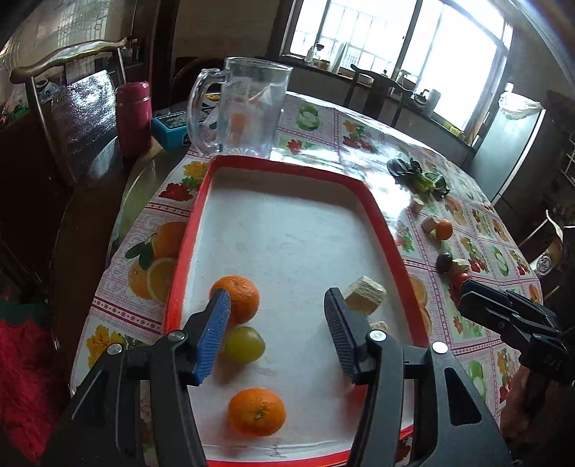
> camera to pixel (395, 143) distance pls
45.2 cm
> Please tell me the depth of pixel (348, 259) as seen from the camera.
22.6 cm
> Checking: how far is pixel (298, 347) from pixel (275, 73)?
27.2 cm
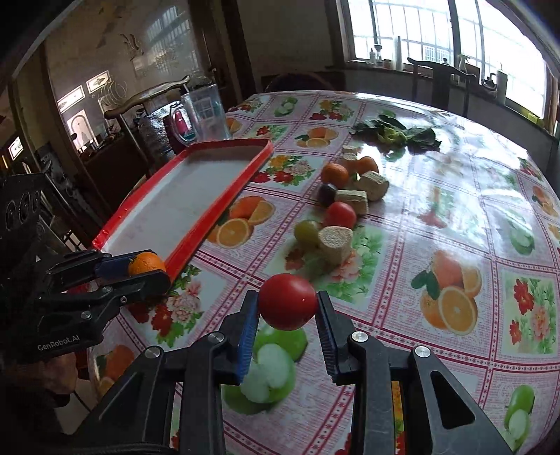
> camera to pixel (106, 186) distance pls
90.9 cm
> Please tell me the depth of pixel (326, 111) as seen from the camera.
43.1 cm
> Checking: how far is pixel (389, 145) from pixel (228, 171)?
28.9 cm
